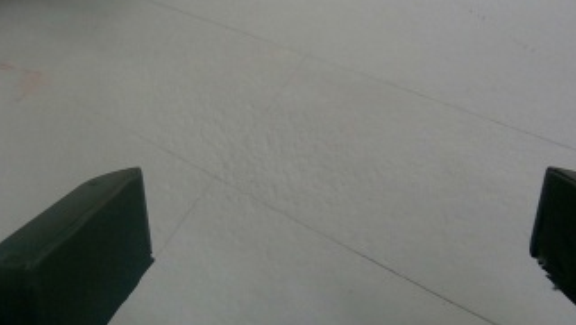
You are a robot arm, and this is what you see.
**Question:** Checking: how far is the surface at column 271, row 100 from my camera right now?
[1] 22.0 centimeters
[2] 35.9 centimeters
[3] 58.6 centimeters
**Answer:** 1

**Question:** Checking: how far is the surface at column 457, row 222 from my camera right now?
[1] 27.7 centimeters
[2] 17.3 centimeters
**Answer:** 2

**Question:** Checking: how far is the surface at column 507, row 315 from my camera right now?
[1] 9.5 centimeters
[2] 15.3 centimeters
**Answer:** 2

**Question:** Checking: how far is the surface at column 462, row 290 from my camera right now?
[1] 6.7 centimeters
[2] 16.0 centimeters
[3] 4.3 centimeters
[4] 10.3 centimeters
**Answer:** 2

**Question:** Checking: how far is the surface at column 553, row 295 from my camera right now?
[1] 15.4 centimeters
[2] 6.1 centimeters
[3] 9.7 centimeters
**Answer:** 1

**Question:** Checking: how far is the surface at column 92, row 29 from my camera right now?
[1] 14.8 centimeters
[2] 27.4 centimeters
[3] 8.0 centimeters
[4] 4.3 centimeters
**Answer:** 2

